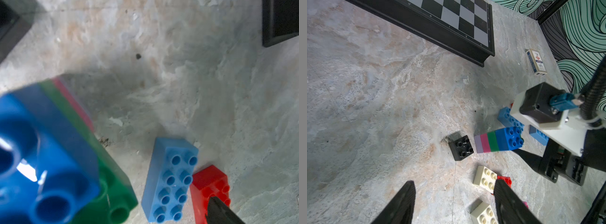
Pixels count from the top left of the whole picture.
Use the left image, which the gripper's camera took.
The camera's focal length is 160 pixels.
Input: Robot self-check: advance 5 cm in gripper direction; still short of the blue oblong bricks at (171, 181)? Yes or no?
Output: No.
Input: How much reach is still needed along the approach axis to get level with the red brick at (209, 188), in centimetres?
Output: 4.0 cm.
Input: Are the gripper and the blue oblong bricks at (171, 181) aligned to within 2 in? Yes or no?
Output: Yes.
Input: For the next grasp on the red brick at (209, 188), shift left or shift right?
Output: Right.
